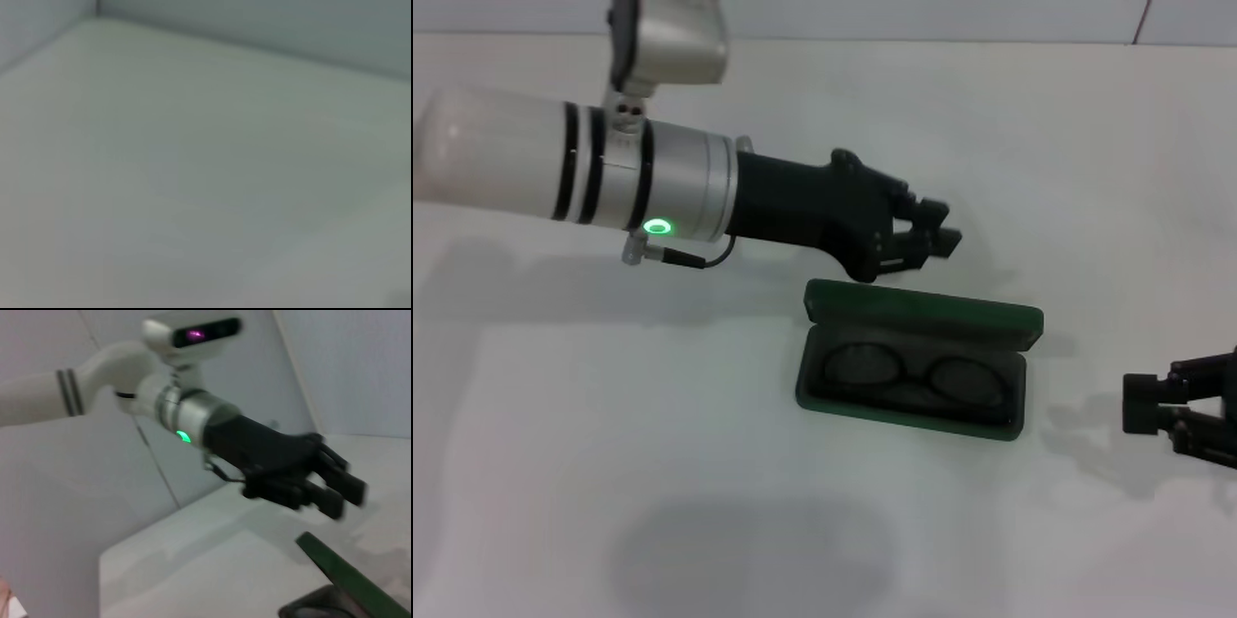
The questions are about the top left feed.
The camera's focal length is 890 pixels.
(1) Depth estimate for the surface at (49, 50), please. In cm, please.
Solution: about 71.9 centimetres
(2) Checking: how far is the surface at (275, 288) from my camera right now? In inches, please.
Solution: about 18.6 inches
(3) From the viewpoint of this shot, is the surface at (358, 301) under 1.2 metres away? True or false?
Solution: true
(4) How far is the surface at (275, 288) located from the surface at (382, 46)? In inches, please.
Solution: about 13.2 inches
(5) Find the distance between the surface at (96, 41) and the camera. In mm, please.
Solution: about 747 millimetres
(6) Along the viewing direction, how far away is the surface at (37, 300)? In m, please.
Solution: about 0.443 metres
